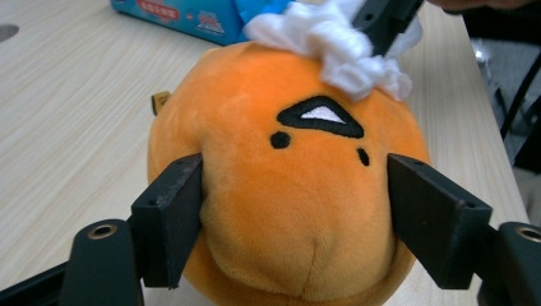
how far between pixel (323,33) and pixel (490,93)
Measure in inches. About 58.4 inches.
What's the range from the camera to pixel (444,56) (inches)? Roughly 10.8 inches from the viewpoint.
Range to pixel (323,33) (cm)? 9.1 centimetres from the camera.
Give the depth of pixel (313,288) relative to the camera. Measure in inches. The camera is 2.7 inches from pixel (313,288).
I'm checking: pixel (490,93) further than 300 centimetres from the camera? No
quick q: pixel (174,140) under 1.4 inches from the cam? No
